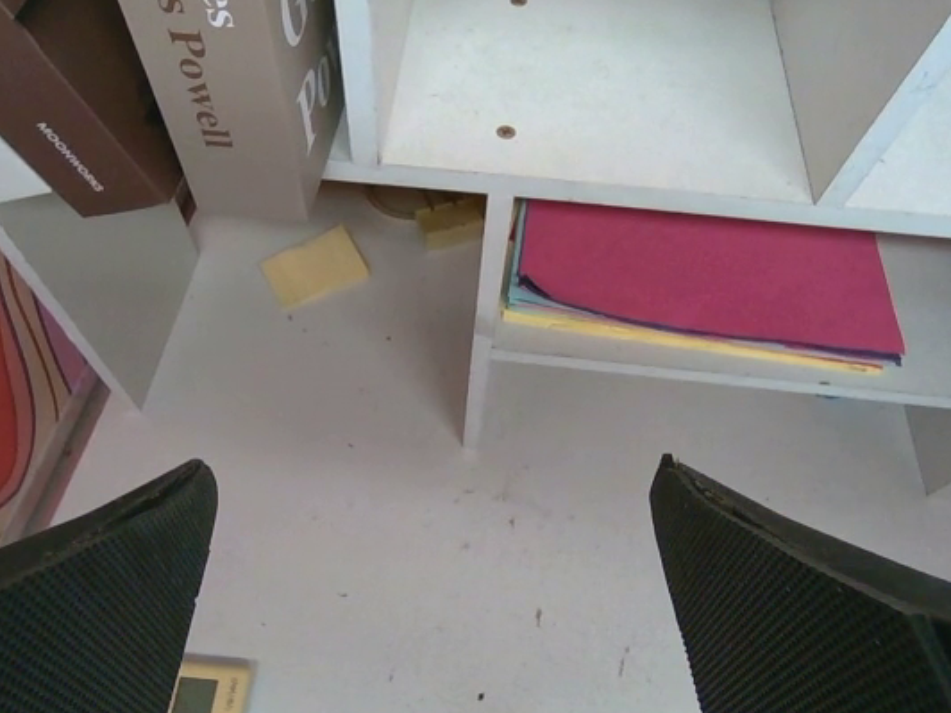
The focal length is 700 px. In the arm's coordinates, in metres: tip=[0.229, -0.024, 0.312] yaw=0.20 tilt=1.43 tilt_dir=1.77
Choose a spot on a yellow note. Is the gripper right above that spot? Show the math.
Yellow note: pixel (315, 268)
Where the gripper would land: (429, 698)
Gap right in the image ≈ -0.092 m
Gap up in the image ≈ 0.321 m
Image right, in the arm's axes = (cos(yaw), sin(yaw)) = (cos(0.20), sin(0.20)) = (0.980, 0.199)
Image up, in the arm's axes = (-sin(yaw), cos(yaw)) = (-0.199, 0.980)
Move = gap right × image right + gap up × image up = -0.092 × (0.980, 0.199) + 0.321 × (-0.199, 0.980) = (-0.154, 0.296) m
Goal = tip + move = (0.229, -0.024) + (-0.154, 0.296) = (0.075, 0.272) m
Length of the move = √((-0.154)² + 0.296²) = 0.334 m
Lined up (within 0.02 m)? 0.334 ≥ 0.02, so no
